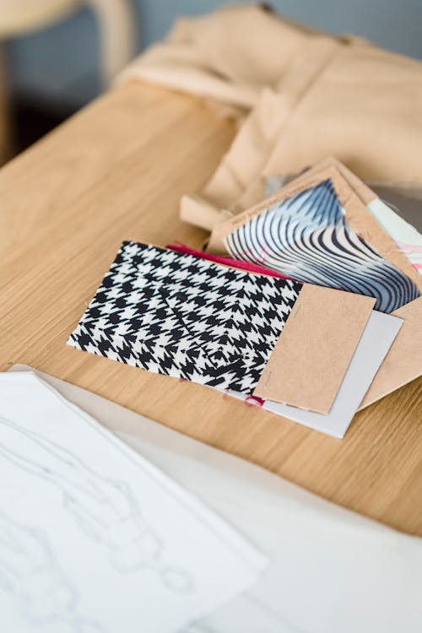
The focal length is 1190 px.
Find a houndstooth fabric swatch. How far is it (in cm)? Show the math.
Pixel: (186, 317)
Opposite edges: (88, 307), (282, 327)
Size in the image = √((282 − 88)² + (327 − 307)²) = 195 px
Physical size ≈ 12.4 cm
Depth = focal length × physical size ÷ size in the image = 1190 × 12.4 ÷ 195 = 75.7 cm
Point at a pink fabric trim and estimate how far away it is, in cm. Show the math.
Pixel: (225, 260)
Opposite edges: (167, 245), (290, 278)
Size in the image = √((290 − 167)² + (278 − 245)²) = 127 px
Physical size ≈ 8.6 cm
Depth = focal length × physical size ÷ size in the image = 1190 × 8.6 ÷ 127 = 80.6 cm
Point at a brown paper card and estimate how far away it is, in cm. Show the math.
Pixel: (316, 348)
Opposite edges: (284, 403), (348, 292)
Size in the image = √((348 − 284)² + (403 − 292)²) = 128 px
Physical size ≈ 8.0 cm
Depth = focal length × physical size ÷ size in the image = 1190 × 8.0 ÷ 128 = 74.4 cm
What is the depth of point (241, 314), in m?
0.76
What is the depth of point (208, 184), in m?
0.91
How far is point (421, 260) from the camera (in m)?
0.78
